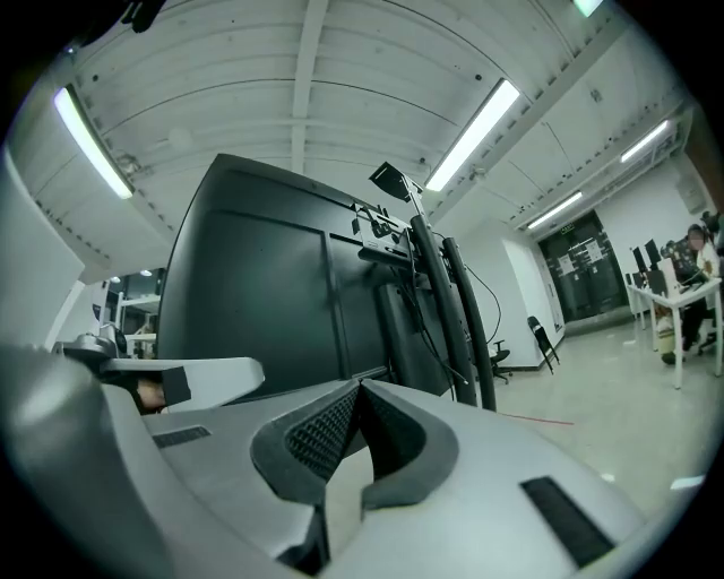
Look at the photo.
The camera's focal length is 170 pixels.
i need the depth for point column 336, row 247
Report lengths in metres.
0.394
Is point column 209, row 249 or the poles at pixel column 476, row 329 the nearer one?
point column 209, row 249
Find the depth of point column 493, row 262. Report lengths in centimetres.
270.5
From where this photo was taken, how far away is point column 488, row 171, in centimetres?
143.9
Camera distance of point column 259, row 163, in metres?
0.363
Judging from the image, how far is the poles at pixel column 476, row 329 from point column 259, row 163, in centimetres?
83.3
